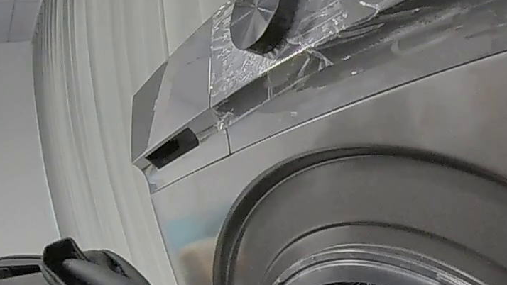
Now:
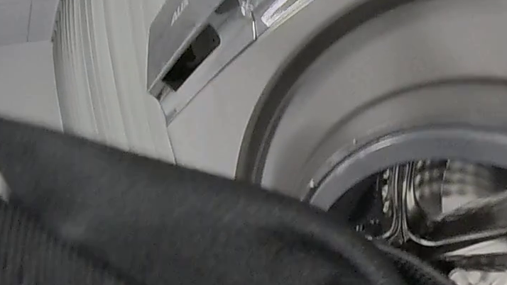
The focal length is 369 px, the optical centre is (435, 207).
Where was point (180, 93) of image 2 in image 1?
[163, 172]
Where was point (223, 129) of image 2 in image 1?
[202, 217]
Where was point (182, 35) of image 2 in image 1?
[164, 126]
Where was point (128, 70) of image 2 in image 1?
[109, 90]
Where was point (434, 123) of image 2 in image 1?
[373, 257]
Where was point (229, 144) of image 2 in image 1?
[208, 232]
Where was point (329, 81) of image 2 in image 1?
[291, 202]
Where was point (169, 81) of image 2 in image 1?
[153, 159]
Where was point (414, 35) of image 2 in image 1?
[357, 185]
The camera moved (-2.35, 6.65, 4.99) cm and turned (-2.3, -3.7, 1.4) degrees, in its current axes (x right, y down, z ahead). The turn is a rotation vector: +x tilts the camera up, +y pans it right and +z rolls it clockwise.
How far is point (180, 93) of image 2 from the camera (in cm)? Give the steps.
Match in image 1: (163, 172)
Lens distortion: too large to triangulate
Depth ≈ 30.2 cm
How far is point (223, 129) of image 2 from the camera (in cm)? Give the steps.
Match in image 1: (202, 217)
Lens distortion: too large to triangulate
Depth ≈ 27.6 cm
